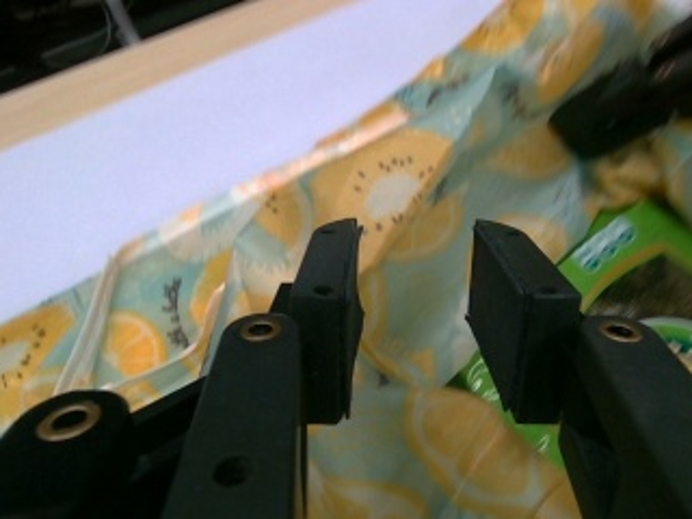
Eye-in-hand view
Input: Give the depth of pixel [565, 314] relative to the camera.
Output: 7.4 cm
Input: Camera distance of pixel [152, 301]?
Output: 17.9 cm
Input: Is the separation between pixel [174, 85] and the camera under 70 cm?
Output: Yep
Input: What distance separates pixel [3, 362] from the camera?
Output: 17.5 cm
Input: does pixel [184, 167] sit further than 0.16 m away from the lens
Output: Yep
